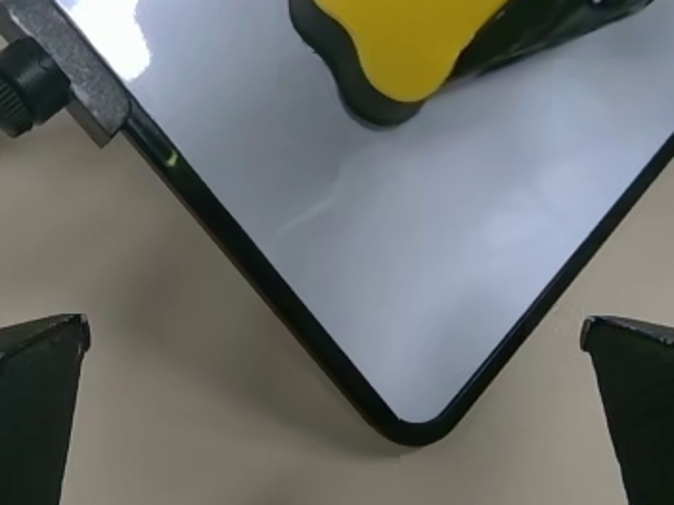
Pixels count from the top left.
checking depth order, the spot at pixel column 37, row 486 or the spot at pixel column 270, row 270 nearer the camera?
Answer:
Should be the spot at pixel column 37, row 486.
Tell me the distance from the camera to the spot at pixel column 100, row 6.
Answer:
122 mm, roughly.
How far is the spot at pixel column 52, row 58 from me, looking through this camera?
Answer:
About 106 mm from the camera.
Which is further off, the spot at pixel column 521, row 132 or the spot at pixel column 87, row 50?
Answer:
The spot at pixel column 521, row 132 is further away.
